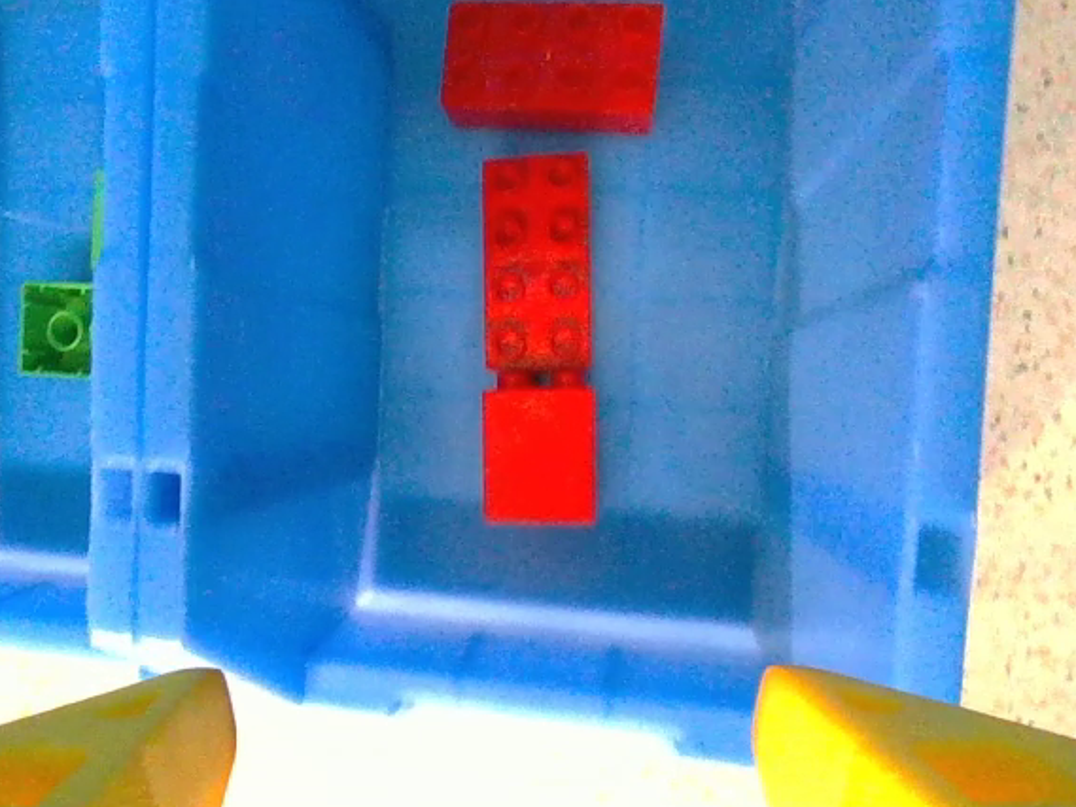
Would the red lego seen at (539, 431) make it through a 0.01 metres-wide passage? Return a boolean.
false
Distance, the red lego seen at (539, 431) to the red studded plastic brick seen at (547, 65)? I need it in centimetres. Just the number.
10.8
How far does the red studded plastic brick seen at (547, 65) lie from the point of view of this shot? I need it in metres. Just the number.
0.217
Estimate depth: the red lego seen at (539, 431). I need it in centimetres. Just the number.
21.0
